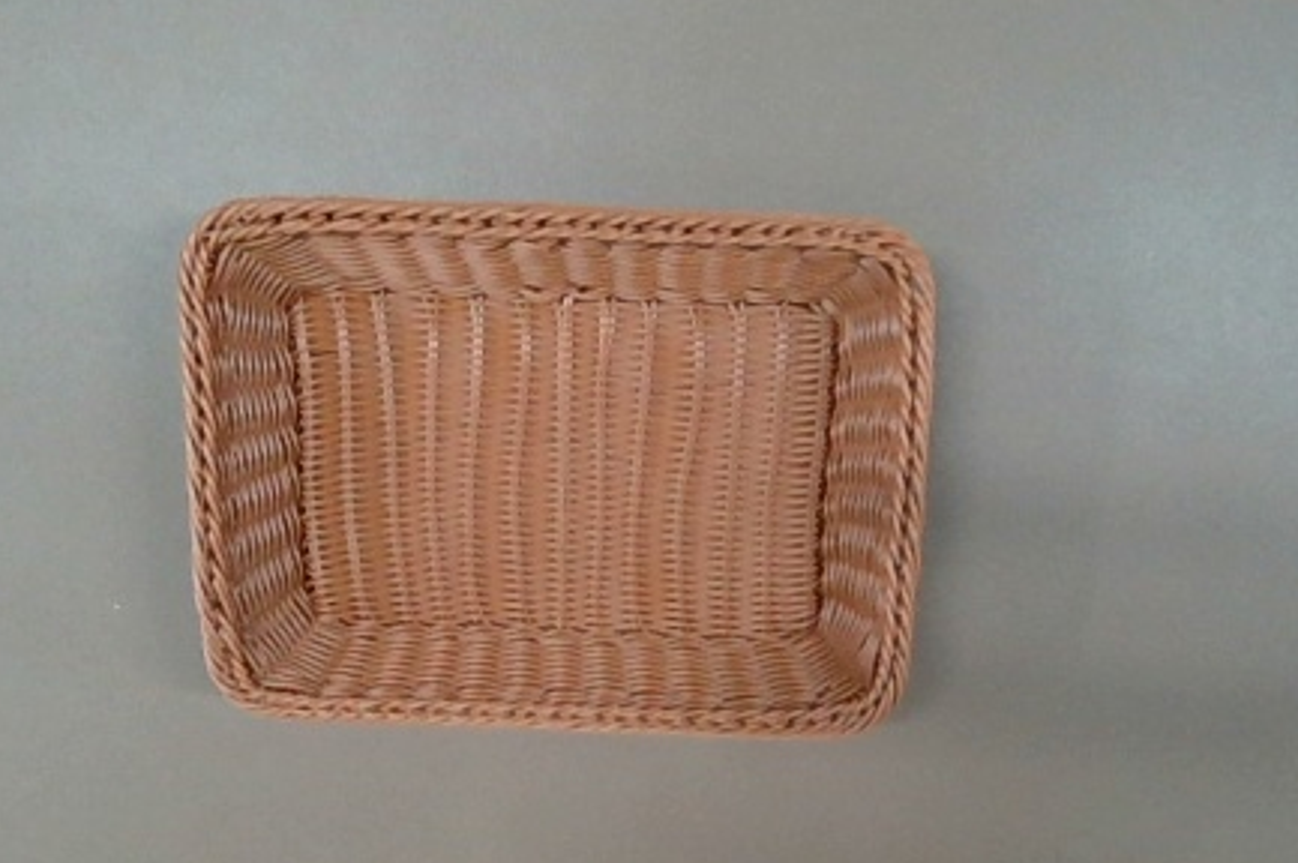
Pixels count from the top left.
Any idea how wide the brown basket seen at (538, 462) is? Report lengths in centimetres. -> 24.2 cm
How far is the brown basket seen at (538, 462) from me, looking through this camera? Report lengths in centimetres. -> 60.4 cm
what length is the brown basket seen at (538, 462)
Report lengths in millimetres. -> 342 mm
